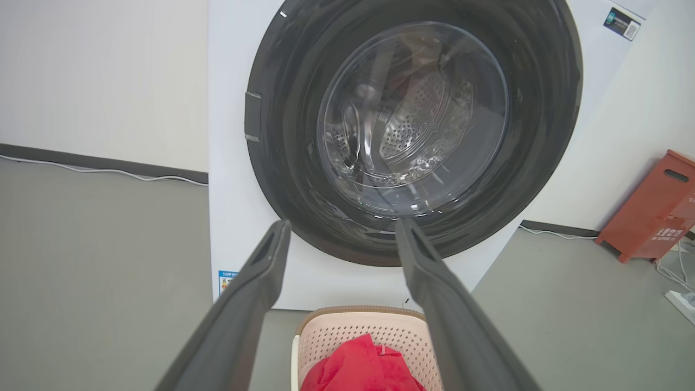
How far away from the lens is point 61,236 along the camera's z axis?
0.60 m

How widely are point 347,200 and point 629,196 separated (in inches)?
52.08

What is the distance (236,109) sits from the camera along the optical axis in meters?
0.34

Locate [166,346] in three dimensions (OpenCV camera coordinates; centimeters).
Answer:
(-31.5, 27.7, 45.4)

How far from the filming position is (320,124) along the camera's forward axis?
0.38 m

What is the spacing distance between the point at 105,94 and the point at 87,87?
5.0 cm

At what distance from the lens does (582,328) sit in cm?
68.7

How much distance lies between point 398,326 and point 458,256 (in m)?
0.18

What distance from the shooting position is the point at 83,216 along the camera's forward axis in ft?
2.19

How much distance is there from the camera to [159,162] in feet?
2.94

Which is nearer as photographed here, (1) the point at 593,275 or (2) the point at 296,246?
(2) the point at 296,246

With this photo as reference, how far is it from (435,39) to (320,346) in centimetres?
51.4

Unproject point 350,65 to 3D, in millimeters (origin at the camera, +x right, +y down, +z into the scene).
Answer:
(6, -161, 341)

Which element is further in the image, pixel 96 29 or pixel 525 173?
pixel 96 29

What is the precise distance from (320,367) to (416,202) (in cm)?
32.6

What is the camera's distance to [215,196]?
39.8 cm

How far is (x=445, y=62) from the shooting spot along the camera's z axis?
1.189 feet

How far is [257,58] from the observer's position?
29.5 centimetres

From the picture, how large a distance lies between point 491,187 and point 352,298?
0.34 m

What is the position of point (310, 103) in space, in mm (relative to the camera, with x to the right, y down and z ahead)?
(-46, -113, 348)

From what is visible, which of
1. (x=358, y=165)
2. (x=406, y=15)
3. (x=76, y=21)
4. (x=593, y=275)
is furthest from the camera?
(x=593, y=275)

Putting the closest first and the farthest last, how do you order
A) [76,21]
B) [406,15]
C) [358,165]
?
[406,15] < [358,165] < [76,21]

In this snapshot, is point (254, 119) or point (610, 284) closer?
point (254, 119)
